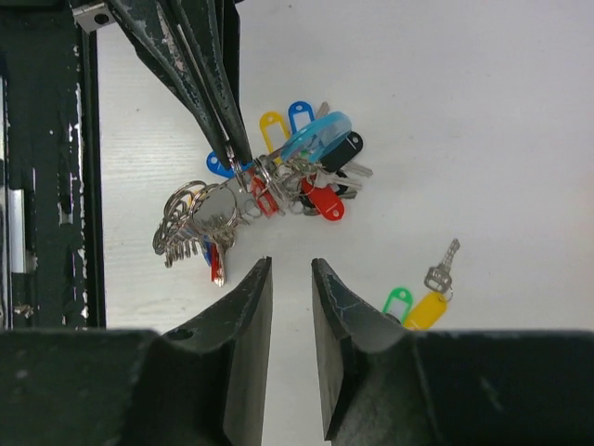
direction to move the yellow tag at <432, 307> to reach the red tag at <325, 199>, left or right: left
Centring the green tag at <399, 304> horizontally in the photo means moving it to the left.
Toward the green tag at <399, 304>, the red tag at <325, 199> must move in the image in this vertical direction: down.
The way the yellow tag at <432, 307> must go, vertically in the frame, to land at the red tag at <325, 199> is up.
